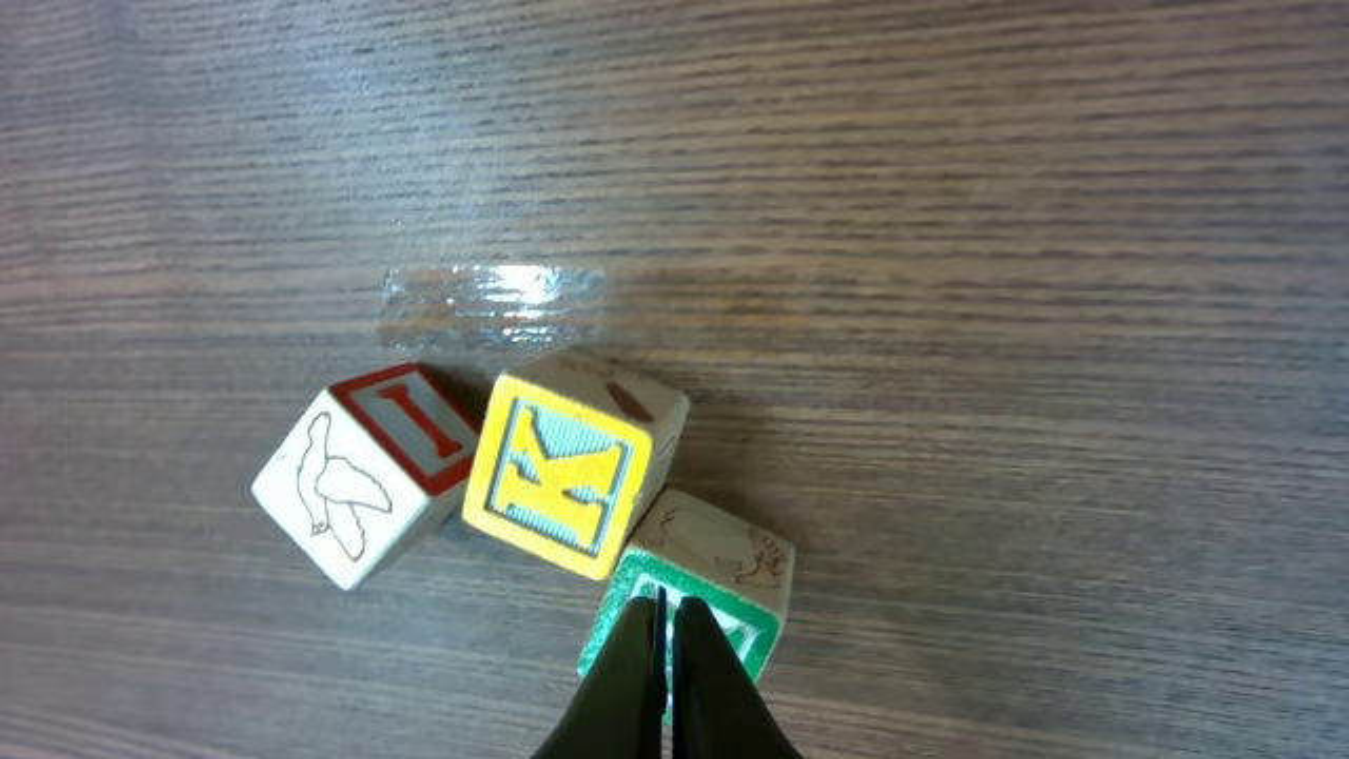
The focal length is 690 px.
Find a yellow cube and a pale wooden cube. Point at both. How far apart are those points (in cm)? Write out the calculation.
Yellow cube: pixel (582, 424), depth ≈ 11.5 cm
Pale wooden cube: pixel (363, 481), depth ≈ 12.8 cm
Gap across the image ≈ 4.4 cm
Depth gap = 12.8 - 11.5 = 1.3 cm
Straight-line distance = √(gap across the image² + depth gap²) = √(4.4² + 1.3²) = 4.6 cm
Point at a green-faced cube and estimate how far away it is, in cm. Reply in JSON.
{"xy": [700, 555], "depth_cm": 12.1}
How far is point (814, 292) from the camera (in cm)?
13.1
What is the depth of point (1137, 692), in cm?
13.1
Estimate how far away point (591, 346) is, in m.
0.144
